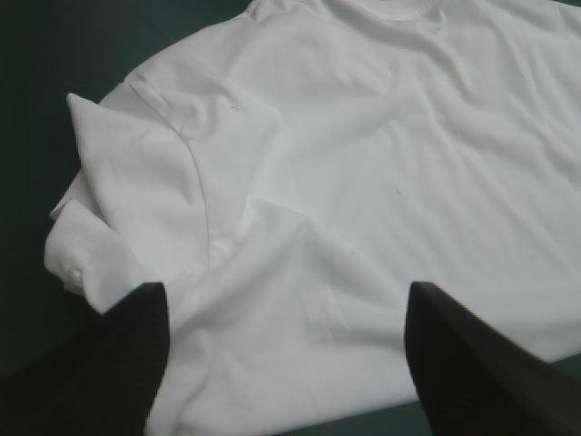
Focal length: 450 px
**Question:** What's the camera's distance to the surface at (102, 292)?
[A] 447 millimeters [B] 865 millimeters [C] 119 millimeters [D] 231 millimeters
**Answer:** [D]

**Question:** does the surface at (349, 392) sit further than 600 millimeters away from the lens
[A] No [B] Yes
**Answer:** [A]

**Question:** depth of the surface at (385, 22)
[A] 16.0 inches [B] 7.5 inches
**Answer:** [A]

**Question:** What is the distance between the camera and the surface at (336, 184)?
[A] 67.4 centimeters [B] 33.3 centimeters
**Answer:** [B]

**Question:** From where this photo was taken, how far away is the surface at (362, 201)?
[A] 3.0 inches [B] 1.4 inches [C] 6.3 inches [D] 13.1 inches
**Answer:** [D]

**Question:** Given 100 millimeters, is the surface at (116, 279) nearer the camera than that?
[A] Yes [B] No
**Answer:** [B]

